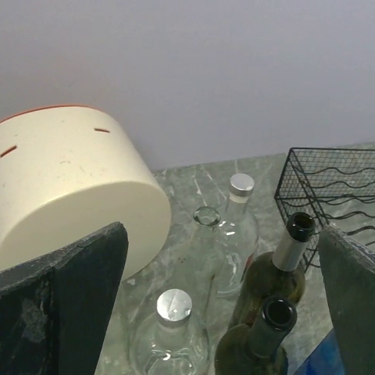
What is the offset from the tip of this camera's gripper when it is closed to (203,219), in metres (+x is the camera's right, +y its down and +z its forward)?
(0.003, 0.015, 0.212)

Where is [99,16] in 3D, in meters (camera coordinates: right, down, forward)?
(-0.137, -0.269, 0.554)

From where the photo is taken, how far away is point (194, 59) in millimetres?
642

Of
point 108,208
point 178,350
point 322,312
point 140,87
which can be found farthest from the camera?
point 140,87

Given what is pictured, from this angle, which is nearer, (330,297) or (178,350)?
(330,297)

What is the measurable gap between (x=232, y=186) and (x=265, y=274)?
12.3 cm

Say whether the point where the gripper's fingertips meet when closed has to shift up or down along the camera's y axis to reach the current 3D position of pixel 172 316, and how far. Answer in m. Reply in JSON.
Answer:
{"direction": "down", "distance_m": 0.099}

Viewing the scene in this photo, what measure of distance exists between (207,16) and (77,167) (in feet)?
1.204

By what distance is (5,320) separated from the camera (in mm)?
73

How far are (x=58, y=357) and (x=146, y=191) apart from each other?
35.7cm

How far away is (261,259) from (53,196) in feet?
0.794

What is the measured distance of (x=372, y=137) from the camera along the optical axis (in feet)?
3.113

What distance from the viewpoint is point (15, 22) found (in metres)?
0.535

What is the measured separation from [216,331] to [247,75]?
1.629 feet

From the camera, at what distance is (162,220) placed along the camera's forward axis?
0.508 meters

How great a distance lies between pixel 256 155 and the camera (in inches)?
33.81

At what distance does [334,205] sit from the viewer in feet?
2.446

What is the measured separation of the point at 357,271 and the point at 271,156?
788 millimetres

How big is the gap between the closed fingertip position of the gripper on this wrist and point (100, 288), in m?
0.055

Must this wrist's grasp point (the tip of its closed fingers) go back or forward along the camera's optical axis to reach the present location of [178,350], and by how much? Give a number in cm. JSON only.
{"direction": "forward", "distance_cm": 20.1}

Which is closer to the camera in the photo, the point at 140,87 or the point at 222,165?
the point at 140,87

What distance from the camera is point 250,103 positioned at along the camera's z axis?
74.6 centimetres

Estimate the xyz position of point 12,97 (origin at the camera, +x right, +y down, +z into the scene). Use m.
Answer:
(-0.289, -0.150, 0.609)

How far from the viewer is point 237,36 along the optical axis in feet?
2.070

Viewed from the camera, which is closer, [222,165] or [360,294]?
[360,294]

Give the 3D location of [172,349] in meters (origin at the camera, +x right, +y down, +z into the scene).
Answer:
(-0.014, 0.166, 0.348)

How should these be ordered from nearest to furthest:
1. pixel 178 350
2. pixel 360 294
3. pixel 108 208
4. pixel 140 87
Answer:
pixel 360 294, pixel 178 350, pixel 108 208, pixel 140 87
